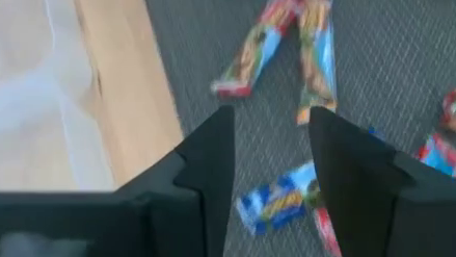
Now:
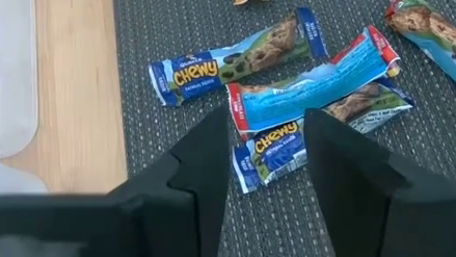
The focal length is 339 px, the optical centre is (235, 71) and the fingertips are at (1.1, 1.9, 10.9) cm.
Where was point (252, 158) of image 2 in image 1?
out of view
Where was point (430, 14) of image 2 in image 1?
out of view
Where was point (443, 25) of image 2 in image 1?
out of view
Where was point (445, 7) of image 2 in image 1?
out of view
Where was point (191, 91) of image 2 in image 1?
[280, 220]
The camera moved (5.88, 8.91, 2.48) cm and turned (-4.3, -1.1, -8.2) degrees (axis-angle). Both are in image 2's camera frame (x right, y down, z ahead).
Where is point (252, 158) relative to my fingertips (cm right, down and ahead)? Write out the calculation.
In image 1: out of view, so can't triangulate
Estimated depth: about 22.8 cm
Right of the camera = (x - centre x) * depth / focal length = (252 - 235) * 22.8 / 339 = 1.1 cm
Down from the camera = (y - centre y) * depth / focal length = (158 - 71) * 22.8 / 339 = 5.9 cm
Offset = (right, down, depth) - fingertips = (1.1, 5.9, 22.8) - (1.1, 1.9, 10.9) = (0.0, 4.0, 11.9) cm
Would the fingertips close on that exact spot? no
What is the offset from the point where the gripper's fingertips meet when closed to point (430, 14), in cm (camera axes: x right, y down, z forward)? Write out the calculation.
In image 1: out of view, so can't triangulate
Estimated depth: about 24.9 cm
Right of the camera: about 14.5 cm
Down from the camera: about -4.2 cm
Offset = (right, down, depth) - fingertips = (14.5, -4.2, 24.9) - (1.1, 1.9, 10.9) = (13.4, -6.1, 14.0) cm
Would the fingertips close on that exact spot? no
